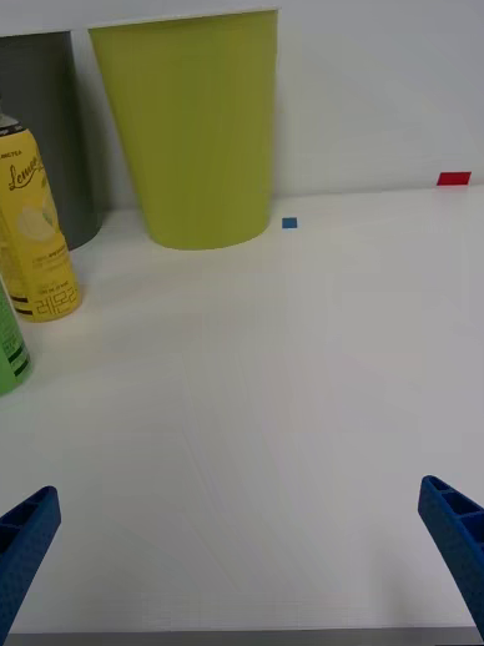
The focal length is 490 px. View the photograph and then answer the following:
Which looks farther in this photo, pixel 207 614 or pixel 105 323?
pixel 105 323

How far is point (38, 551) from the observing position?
0.412 feet

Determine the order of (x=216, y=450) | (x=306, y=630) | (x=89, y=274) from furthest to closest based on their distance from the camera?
(x=89, y=274) → (x=216, y=450) → (x=306, y=630)

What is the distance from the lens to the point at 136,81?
481mm

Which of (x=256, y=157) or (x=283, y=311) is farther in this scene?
(x=256, y=157)

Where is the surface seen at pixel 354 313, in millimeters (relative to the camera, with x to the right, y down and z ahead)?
(100, -8, 434)

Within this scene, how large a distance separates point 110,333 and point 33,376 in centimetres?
7.7

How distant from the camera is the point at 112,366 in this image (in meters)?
0.394

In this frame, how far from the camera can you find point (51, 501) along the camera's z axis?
139mm

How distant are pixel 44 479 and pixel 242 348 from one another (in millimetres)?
179

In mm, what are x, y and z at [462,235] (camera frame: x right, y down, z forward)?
(250, -99, 561)

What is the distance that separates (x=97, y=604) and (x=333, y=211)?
21.69 inches

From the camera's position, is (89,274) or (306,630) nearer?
(306,630)

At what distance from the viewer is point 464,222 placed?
1.942ft

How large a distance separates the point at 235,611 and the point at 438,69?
0.656m

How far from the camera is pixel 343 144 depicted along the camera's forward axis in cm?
68.1

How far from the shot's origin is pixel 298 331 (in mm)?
418

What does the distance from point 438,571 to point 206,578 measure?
0.113 m

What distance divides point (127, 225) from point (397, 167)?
1.257 feet

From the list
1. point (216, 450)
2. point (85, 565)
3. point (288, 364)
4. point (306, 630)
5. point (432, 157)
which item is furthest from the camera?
point (432, 157)

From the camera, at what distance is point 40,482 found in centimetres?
29.5

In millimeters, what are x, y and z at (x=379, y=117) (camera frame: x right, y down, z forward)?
(182, -271, 662)

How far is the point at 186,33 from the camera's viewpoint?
447 millimetres
